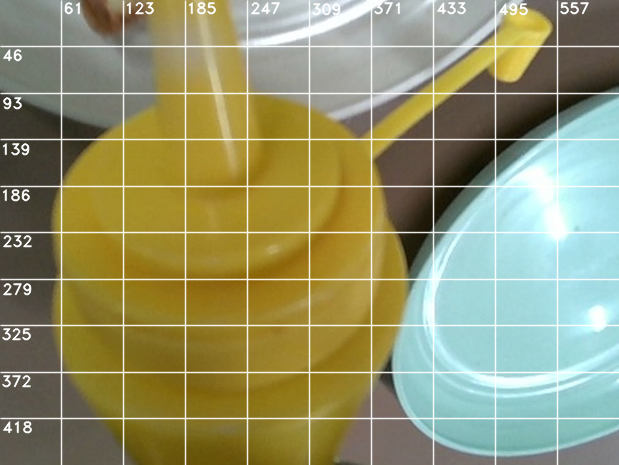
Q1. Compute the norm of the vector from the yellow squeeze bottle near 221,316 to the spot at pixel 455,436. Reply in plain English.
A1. Straight-line distance, the yellow squeeze bottle near 221,316 to the spot at pixel 455,436: 9.4 in.

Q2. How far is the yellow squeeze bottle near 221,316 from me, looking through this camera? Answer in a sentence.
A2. The yellow squeeze bottle near 221,316 sits 2.8 in from the camera.

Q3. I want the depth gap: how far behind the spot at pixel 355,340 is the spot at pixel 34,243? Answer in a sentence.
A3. Measured from the camera, the spot at pixel 34,243 sits behind the spot at pixel 355,340 by 4.5 in.

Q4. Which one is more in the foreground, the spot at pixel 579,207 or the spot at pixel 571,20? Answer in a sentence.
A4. From the camera's viewpoint, the closer of the spot at pixel 579,207 and the spot at pixel 571,20 is the spot at pixel 571,20.

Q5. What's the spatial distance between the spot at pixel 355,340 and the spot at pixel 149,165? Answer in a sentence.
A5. From the spot at pixel 355,340 to the spot at pixel 149,165 it is 1.4 in.

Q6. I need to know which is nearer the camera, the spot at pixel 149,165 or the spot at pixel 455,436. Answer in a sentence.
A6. From the camera's viewpoint, the closer of the spot at pixel 149,165 and the spot at pixel 455,436 is the spot at pixel 149,165.

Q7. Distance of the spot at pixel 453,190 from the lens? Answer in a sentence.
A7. The distance between the lens and the spot at pixel 453,190 is 8.7 in.

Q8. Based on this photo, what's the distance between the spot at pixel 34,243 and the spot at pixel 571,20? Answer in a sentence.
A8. A straight line from the spot at pixel 34,243 to the spot at pixel 571,20 would be 7.5 in long.

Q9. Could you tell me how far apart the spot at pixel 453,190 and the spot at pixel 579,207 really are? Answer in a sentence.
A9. The spot at pixel 453,190 and the spot at pixel 579,207 are 2.3 in apart.

